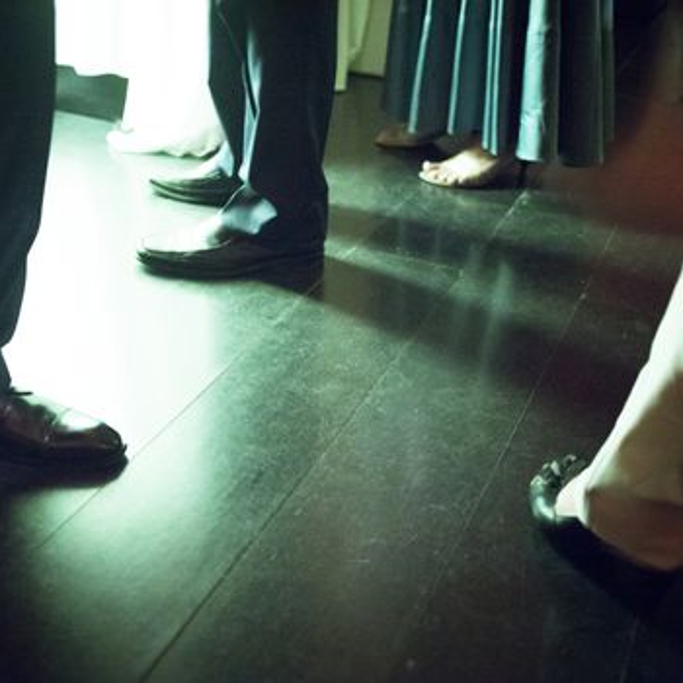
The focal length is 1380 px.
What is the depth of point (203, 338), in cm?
190.4
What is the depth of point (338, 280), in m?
2.10
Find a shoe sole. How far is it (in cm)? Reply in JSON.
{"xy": [6, 453], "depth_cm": 161.6}
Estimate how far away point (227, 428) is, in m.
1.70
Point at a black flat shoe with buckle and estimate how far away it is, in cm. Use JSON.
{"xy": [590, 543], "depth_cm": 147.6}
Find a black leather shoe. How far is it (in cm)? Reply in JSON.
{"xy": [26, 432], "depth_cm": 160.4}
